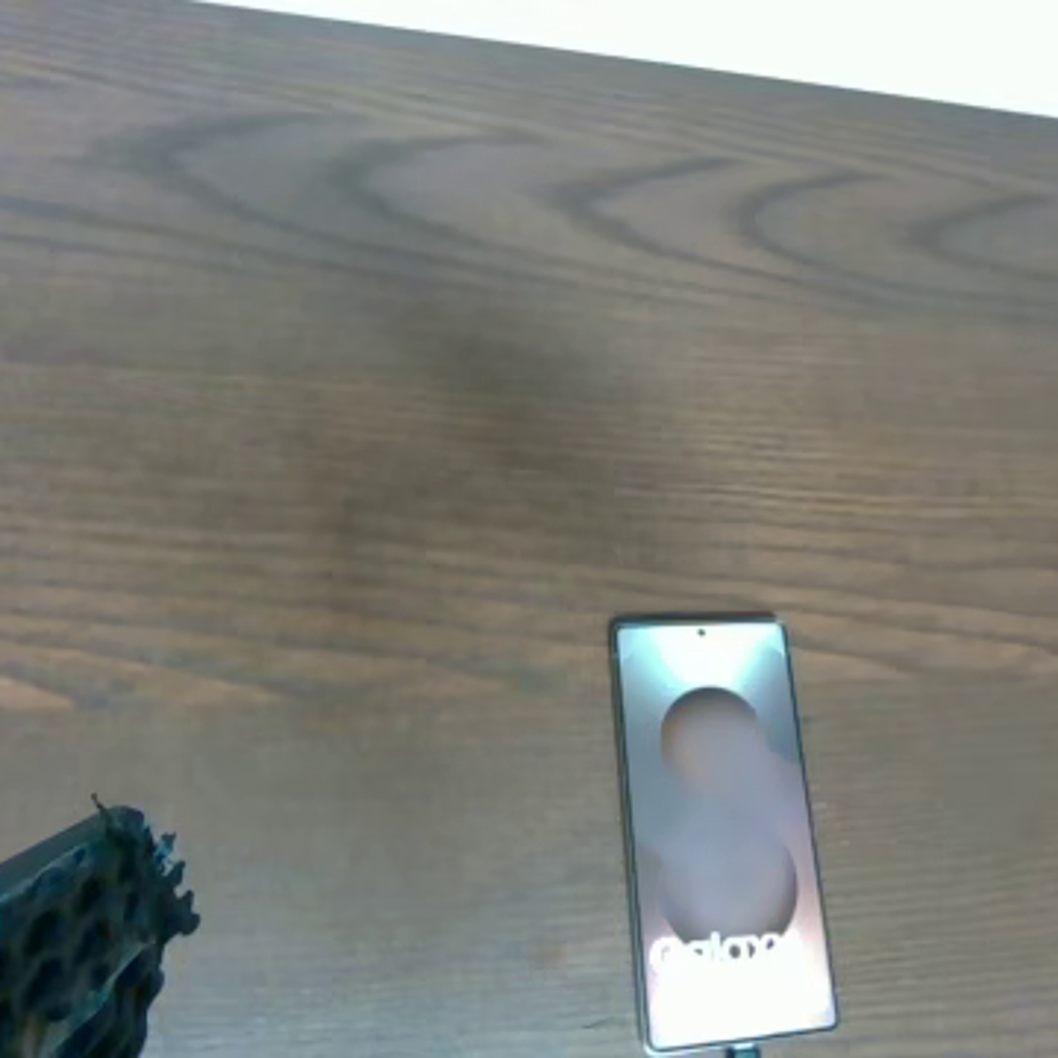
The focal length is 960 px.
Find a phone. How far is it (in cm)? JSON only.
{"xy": [736, 983], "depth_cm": 35.9}
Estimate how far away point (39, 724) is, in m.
0.338
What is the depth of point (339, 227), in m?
0.440
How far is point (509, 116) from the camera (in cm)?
48.8
